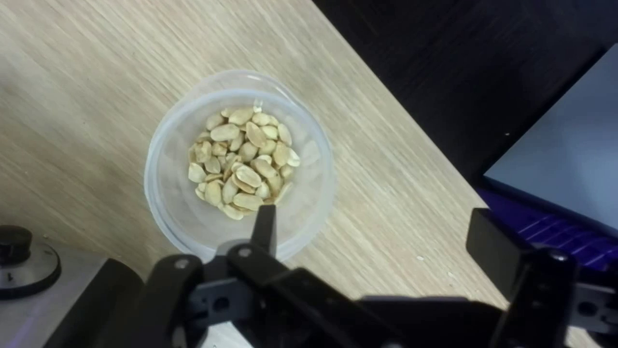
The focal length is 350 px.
Measured from the camera, the wooden table at (386, 193) is 0.260 m away.
The camera depth at the spot at (72, 15) is 0.199 m.
The distance between the lens and the spot at (45, 302) is 0.175 m.
The range from the camera to the spot at (599, 254) is 0.698 m.
For the spot at (192, 248) versus the spot at (547, 219), the deeper object is the spot at (547, 219).
